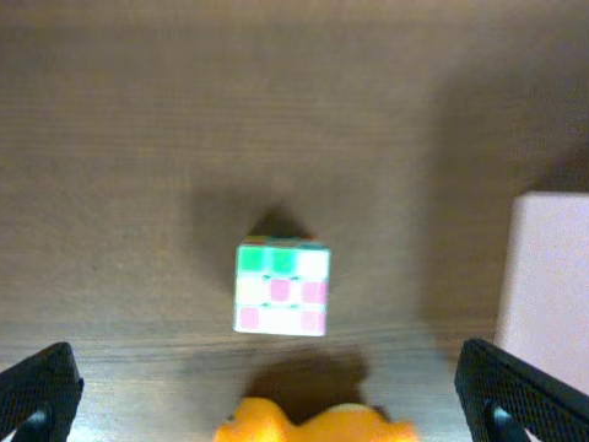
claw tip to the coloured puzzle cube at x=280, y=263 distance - 15.4cm
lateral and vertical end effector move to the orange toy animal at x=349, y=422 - right: 5.3cm / down: 17.1cm
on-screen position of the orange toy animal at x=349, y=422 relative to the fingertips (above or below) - below
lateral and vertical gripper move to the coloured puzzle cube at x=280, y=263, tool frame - right: 0.5cm / down: 6.0cm
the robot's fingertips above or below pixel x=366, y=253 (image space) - below
